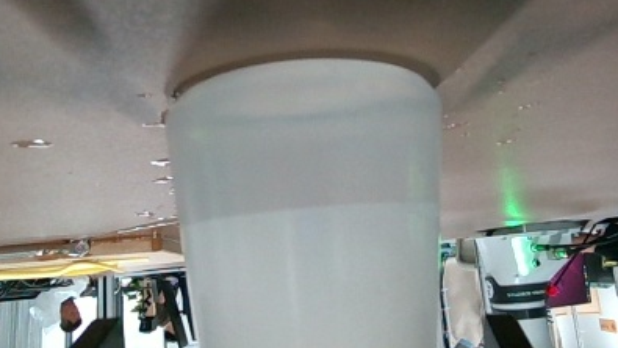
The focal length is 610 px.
Q: how far from the bottle are the gripper tips right now
A. 0.023 meters
B. 0.011 meters
C. 0.048 meters
A: C. 0.048 meters
